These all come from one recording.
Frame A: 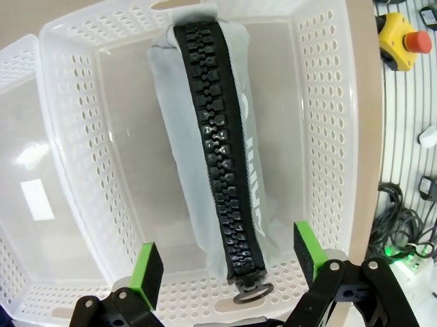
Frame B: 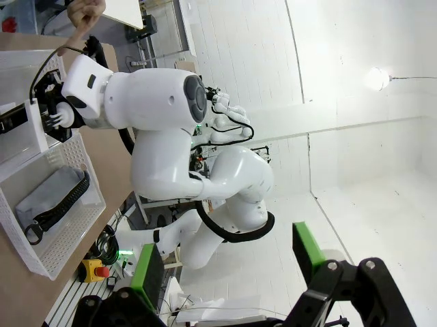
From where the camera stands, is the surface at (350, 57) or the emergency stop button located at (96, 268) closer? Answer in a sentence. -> In the comparison between the surface at (350, 57) and the emergency stop button located at (96, 268), the closer to the camera is the emergency stop button located at (96, 268).
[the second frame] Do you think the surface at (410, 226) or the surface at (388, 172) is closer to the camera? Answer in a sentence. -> Of the surface at (410, 226) and the surface at (388, 172), nearest the camera position is the surface at (410, 226).
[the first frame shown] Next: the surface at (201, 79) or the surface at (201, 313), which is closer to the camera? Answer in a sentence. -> Between the surface at (201, 79) and the surface at (201, 313), the lens is nearest to the surface at (201, 79).
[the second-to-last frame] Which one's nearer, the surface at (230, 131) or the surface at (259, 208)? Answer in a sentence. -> Of the surface at (230, 131) and the surface at (259, 208), the camera is closer to the surface at (230, 131).
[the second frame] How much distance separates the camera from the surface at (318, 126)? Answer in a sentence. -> The z-distance from the camera to the surface at (318, 126) is 345.2 cm.
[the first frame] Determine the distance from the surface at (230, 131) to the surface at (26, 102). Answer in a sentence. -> In the real scene, the surface at (230, 131) and the surface at (26, 102) are separated by 22.1 cm, point to point.
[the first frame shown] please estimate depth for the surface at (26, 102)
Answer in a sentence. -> By my estimate, the surface at (26, 102) is 19.5 cm from the camera.
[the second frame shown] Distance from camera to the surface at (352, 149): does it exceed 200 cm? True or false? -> true
